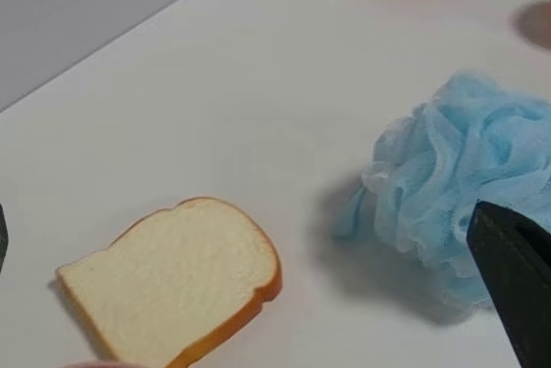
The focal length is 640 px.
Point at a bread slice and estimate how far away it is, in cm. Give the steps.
Location: (164, 293)
Opposite edges: (94, 336), (261, 230)
Span in the image = sqrt((261 - 94)^2 + (336 - 230)^2) = 198 px
Physical span: about 13.4 cm
Depth = focal length * physical span / span in the image = 640 * 13.4 / 198 = 43.3 cm
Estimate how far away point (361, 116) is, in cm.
51.8
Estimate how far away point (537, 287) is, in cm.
9.9
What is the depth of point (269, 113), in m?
0.531
